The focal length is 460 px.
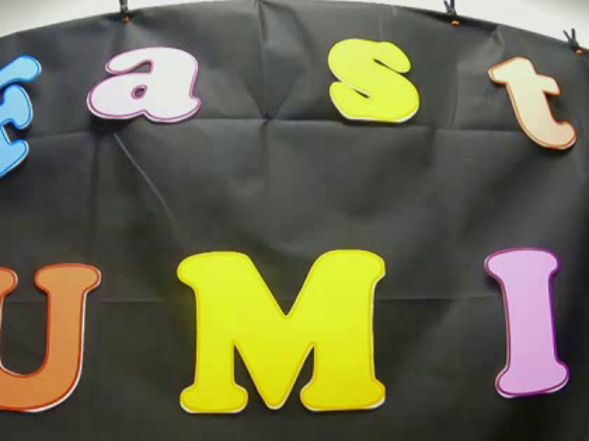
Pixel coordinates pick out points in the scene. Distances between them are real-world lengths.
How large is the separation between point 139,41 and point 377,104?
480 mm

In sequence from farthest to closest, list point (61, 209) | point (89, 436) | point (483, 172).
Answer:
point (483, 172) → point (61, 209) → point (89, 436)

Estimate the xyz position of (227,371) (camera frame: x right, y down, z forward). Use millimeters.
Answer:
(-96, 254, 623)

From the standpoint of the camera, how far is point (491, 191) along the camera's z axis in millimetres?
815

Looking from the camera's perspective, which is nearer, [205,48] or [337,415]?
[337,415]

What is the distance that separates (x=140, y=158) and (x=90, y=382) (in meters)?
0.42

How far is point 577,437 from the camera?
0.61 meters

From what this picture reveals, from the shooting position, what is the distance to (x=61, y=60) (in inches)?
30.42

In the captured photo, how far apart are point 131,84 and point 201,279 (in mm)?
443

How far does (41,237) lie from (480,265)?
0.75 metres

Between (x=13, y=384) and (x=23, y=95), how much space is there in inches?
24.09

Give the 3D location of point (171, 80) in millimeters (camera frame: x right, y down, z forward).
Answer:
(-211, -309, 789)

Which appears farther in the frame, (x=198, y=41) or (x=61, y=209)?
(x=198, y=41)

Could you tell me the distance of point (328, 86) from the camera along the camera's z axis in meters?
0.82

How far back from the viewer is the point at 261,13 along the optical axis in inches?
34.26

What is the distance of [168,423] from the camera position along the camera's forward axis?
57.9 centimetres

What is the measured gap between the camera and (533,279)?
28.92 inches

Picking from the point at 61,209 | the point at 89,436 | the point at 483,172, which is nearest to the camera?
the point at 89,436

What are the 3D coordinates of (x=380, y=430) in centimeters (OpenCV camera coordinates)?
(15.3, 36.9, 63.8)

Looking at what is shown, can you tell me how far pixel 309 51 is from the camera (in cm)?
84.7

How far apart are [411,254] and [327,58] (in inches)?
17.95

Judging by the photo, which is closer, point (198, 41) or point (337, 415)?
point (337, 415)

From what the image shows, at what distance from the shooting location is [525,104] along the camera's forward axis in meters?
0.90
